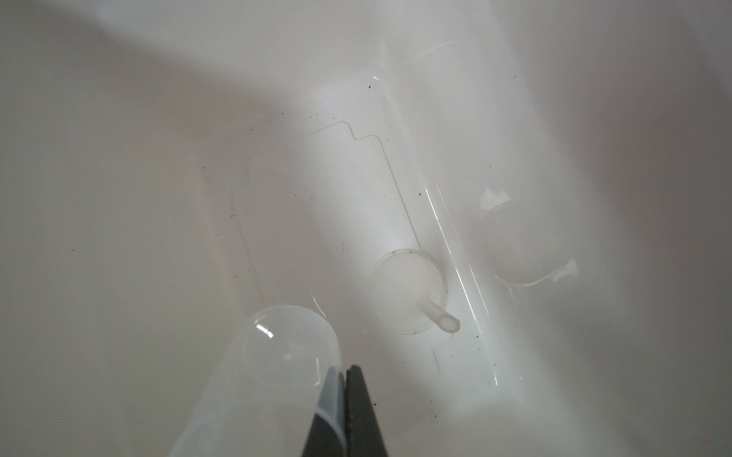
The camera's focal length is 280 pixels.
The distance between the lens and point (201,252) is 23 cm.
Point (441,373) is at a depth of 23 cm.
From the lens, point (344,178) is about 23 cm away.
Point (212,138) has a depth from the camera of 23 cm.
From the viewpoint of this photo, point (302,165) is 23 cm away.
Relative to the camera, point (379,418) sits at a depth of 23 cm.
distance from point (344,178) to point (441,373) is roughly 17 cm
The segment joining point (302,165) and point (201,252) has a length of 11 cm.
